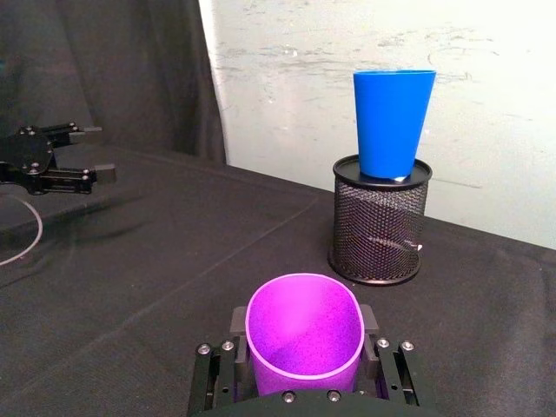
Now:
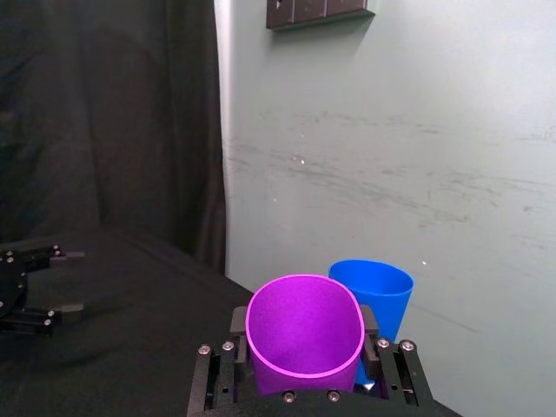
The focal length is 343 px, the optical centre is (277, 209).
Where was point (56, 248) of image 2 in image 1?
[72, 125]
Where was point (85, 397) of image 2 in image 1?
[132, 253]
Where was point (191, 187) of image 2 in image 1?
[183, 100]
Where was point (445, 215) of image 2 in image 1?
[446, 77]
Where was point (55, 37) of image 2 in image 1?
out of view
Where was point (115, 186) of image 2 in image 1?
[106, 103]
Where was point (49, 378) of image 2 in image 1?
[93, 246]
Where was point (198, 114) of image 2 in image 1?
[178, 19]
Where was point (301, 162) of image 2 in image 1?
[294, 53]
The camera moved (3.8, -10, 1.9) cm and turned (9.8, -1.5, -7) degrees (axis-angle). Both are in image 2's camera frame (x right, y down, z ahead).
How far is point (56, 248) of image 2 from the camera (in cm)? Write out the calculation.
Match in image 1: (72, 125)
Lens distortion: small
With the camera's turn undone = (72, 125) rotated by (-9.8, 1.5, 7) degrees = (98, 163)
Disparity in y = 163 - 248 = -85 px
Pixels from centre = 163 - 209 = -46 px
Depth = (focal length * move down - pixels from centre * move ahead) / disparity = (343 * (-10) - (-46) * 1.9) / (-85) = (-3430 - (-87.4)) / (-85) = -3342.6 / (-85) = 39.3 cm
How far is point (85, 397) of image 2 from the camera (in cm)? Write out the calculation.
Match in image 1: (132, 253)
Lens distortion: small
With the camera's turn undone = (132, 253) rotated by (-9.8, 1.5, 7) degrees = (130, 295)
Disparity in y = 295 - 397 = -102 px
Pixels from centre = 295 - 209 = 86 px
Depth = (focal length * move down - pixels from centre * move ahead) / disparity = (343 * (-10) - 86 * 1.9) / (-102) = (-3430 - 163.4) / (-102) = -3593.4 / (-102) = 35.2 cm
